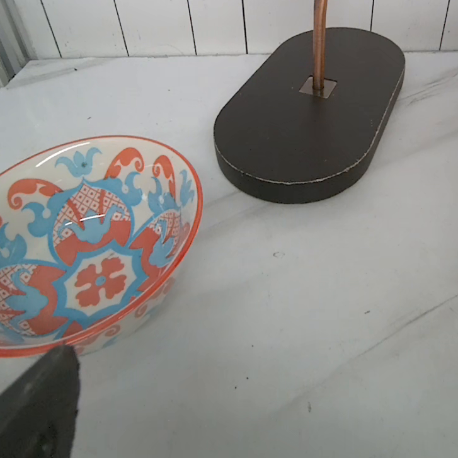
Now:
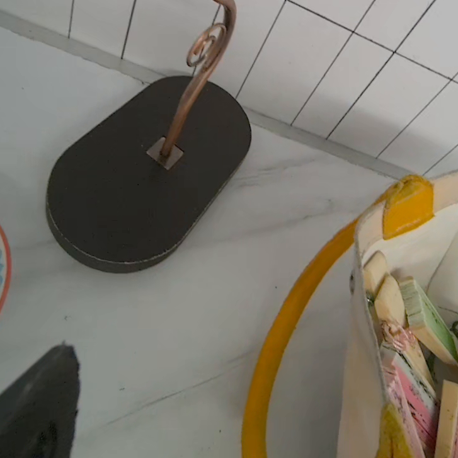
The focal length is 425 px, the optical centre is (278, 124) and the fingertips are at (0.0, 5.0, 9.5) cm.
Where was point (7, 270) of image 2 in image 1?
[198, 187]
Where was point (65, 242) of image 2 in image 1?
[248, 180]
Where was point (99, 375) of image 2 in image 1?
[333, 302]
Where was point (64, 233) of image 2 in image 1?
[244, 170]
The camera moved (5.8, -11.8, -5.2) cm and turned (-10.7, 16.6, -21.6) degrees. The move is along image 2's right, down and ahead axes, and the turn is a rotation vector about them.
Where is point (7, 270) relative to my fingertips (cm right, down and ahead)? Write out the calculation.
Same point in image 1: (198, 187)
Lens distortion: small
Corrected for the turn = (198, 187) rotated by (10.7, -16.6, 21.6) degrees = (58, 49)
Parallax in y = 49 - 270 = -221 px
Pixels from centre = 49 - 124 = -75 px
Depth = (focal length * move down - pixels from centre * move ahead) / parallax = (425 * (-11.8) - (-75) * (-5.2)) / (-221) = (-5015 - 390) / (-221) = -5405 / (-221) = 24.5 cm
Right of the camera ≈ -15.8 cm
Down from the camera ≈ 7.9 cm
From the fingertips = (right, down, depth) - fingertips = (-15.8, 7.9, 24.5) - (0.0, 5.0, 9.5) = (-15.8, 2.9, 15.0) cm
Would closing now pinch that exact spot? no
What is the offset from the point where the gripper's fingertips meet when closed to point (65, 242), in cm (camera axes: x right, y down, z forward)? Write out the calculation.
Same point in image 1: (248, 180)
Lens distortion: small
Corrected for the turn = (248, 180) rotated by (10.7, -16.6, 21.6) degrees = (116, 63)
Parallax in y = 63 - 242 = -179 px
Pixels from centre = 63 - 124 = -61 px
Depth = (focal length * move down - pixels from centre * move ahead) / parallax = (425 * (-11.8) - (-61) * (-5.2)) / (-179) = (-5015 - 317.2) / (-179) = -5332.2 / (-179) = 29.8 cm
Right of the camera ≈ -15.0 cm
Down from the camera ≈ 7.8 cm
From the fingertips = (right, down, depth) - fingertips = (-15.0, 7.8, 29.8) - (0.0, 5.0, 9.5) = (-15.0, 2.8, 20.3) cm
Would closing now pinch that exact spot? no
